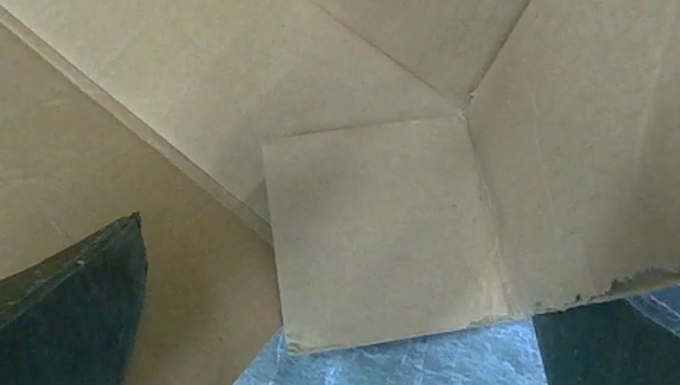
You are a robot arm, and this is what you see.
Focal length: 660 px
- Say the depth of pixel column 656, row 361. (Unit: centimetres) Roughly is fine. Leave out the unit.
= 9
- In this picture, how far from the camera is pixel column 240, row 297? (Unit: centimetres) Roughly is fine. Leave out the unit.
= 17
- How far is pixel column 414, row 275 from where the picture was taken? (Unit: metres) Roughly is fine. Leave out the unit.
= 0.16
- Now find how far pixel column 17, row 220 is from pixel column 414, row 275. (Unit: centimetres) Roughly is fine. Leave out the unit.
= 10
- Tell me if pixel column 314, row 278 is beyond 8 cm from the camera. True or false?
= true
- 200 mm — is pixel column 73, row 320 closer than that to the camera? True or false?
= true
